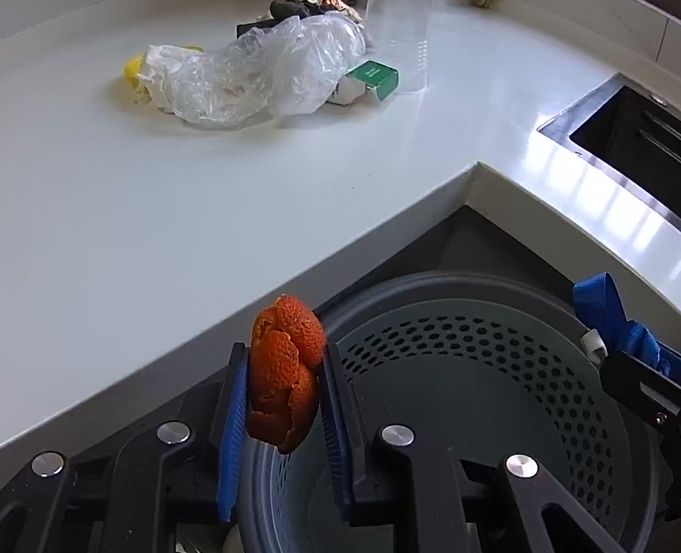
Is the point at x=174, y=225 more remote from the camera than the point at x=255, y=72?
No
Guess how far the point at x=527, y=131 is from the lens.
About 29.8 cm
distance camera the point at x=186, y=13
About 48.6 cm
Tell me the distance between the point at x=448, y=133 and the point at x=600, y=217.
About 12.4 cm
